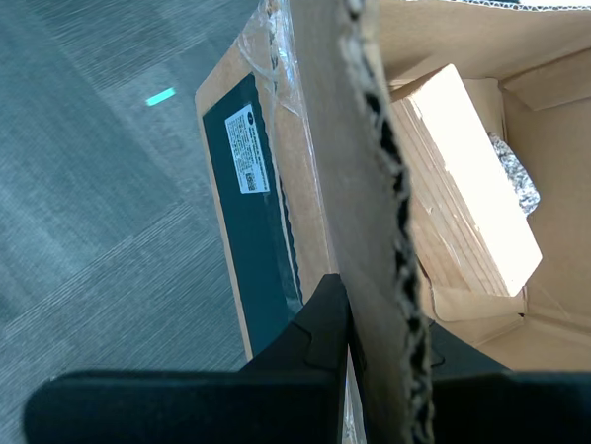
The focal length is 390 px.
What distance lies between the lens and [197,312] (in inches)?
12.11

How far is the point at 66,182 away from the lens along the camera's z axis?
29.1 centimetres

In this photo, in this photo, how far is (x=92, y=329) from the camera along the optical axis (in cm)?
28.0

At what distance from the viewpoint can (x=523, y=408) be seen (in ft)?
0.108

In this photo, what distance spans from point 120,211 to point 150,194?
0.026m

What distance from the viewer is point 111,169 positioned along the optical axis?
0.988 feet

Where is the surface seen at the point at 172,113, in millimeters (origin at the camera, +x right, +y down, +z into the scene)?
(-102, -90, 324)

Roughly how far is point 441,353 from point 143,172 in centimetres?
29.2

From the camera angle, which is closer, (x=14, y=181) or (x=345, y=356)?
(x=345, y=356)

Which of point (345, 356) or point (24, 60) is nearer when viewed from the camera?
point (345, 356)

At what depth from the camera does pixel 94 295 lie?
28.5 centimetres

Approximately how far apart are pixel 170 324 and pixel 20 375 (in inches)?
3.81

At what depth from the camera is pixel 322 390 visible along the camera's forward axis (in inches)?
1.31

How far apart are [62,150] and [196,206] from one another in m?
0.103

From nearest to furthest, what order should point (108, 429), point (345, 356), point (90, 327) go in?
point (108, 429)
point (345, 356)
point (90, 327)

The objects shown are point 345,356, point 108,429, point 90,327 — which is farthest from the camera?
point 90,327

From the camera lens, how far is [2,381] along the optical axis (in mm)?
255

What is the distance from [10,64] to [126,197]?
0.121 metres

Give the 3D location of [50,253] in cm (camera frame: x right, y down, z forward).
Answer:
(-17.6, 2.3, 28.3)

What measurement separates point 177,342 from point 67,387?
28.4cm

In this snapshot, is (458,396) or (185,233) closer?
(458,396)

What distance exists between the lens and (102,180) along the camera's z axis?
298 mm

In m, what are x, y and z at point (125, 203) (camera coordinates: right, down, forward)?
(-0.131, -0.014, 0.302)
